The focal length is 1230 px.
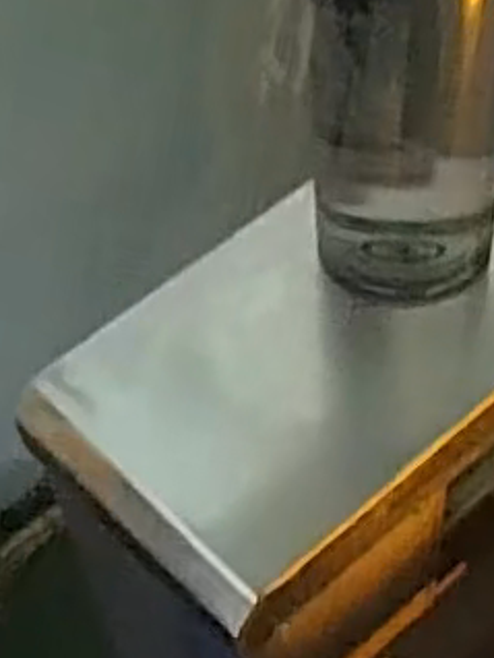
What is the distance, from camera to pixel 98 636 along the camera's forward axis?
1.583 m

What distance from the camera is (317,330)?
2.111ft

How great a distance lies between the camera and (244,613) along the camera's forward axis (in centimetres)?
51.5

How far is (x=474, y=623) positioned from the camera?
25.01 inches

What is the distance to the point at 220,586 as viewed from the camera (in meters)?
0.523

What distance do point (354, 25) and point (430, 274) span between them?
14.9 cm

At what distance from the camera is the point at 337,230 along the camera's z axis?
2.056 feet

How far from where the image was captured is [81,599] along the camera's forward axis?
1588mm

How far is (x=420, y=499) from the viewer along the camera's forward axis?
1.914 ft

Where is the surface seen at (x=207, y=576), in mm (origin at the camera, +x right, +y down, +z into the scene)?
(-17, 107, 527)

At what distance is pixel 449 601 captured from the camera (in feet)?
2.157

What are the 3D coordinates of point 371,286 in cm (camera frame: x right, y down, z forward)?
(6.3, -2.1, 62.9)

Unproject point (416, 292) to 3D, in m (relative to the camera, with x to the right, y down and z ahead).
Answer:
(0.086, -0.018, 0.623)
